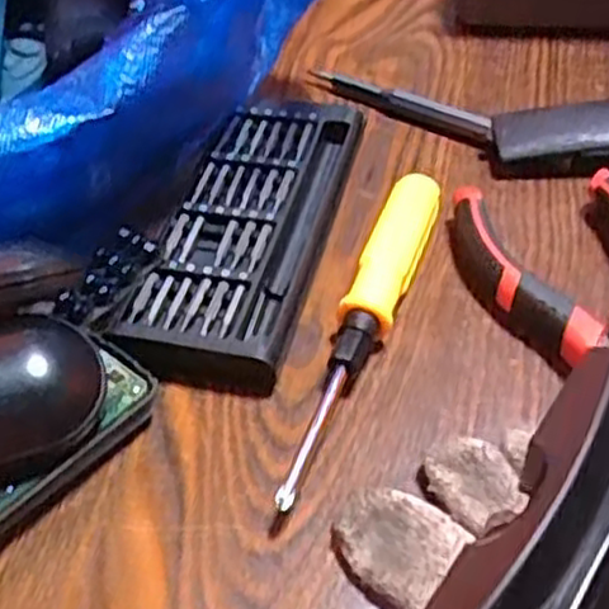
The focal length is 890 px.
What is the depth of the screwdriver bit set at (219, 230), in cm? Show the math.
Edge pixels: (283, 103), (184, 383)
Real size across the view ≈ 11.9 cm
Size in pixels = √((283 - 184)² + (383 - 103)²) = 297 px
Depth = focal length × real size / size in pixels = 890 × 11.9 / 297 = 35.7 cm
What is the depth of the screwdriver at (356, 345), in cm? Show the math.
Edge pixels: (426, 175), (277, 520)
Real size across the view ≈ 13.5 cm
Size in pixels = √((426 - 277)² + (520 - 175)²) = 376 px
Depth = focal length × real size / size in pixels = 890 × 13.5 / 376 = 32.0 cm
